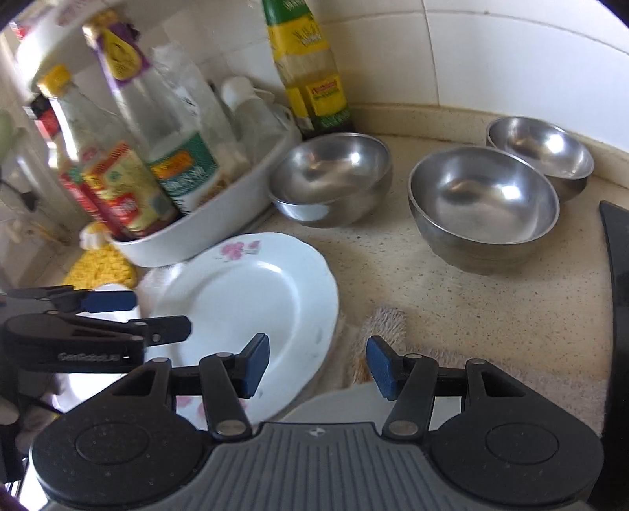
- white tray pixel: [205, 228]
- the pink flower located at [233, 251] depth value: 0.266 m
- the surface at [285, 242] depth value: 0.248 m
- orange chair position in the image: orange chair not visible
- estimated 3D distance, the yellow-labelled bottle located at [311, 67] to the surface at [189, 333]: 0.296 m
